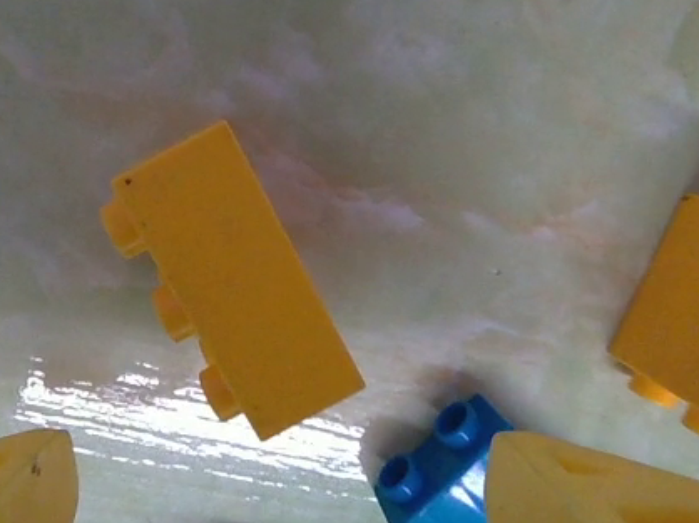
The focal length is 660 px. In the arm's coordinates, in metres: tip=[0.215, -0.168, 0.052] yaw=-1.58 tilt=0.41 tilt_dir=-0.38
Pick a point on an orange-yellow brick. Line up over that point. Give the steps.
Orange-yellow brick: at (239, 286)
Going straight down, the gripper lands at: (271, 399)
Gap right in the picture: about -0.005 m
Gap up in the picture: about 0.018 m
Picture right, in the arm's axes = (cos(yaw), sin(yaw)) = (cos(-1.58), sin(-1.58)) = (-0.009, -1.000)
Picture up, in the arm's axes = (-sin(yaw), cos(yaw)) = (1.000, -0.009)
Move = gap right * picture right + gap up * picture up = -0.005 * (-0.009, -1.000) + 0.018 * (1.000, -0.009) = (0.018, 0.005) m
New position = tip + move = (0.215, -0.168) + (0.018, 0.005) = (0.233, -0.163) m
Distance to move = sqrt(0.018^2 + 0.005^2) = 0.019 m
Lined up to begin with (within 0.02 m)? 0.019 < 0.02, so yes
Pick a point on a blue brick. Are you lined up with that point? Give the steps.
Blue brick: at (440, 460)
Going straight down, the gripper lands at: (271, 399)
Gap right in the picture: about 0.037 m
Gap up in the picture: about -0.025 m
Picture right, in the arm's axes = (cos(yaw), sin(yaw)) = (cos(-1.58), sin(-1.58)) = (-0.009, -1.000)
Picture up, in the arm's axes = (-sin(yaw), cos(yaw)) = (1.000, -0.009)
Move = gap right * picture right + gap up * picture up = 0.037 * (-0.009, -1.000) + (-0.025) * (1.000, -0.009) = (-0.025, -0.037) m
New position = tip + move = (0.215, -0.168) + (-0.025, -0.037) = (0.190, -0.205) m
Distance to move = sqrt((-0.025)^2 + (-0.037)^2) = 0.045 m
Lined up (within 0.02 m)? 0.045 >= 0.02, so no
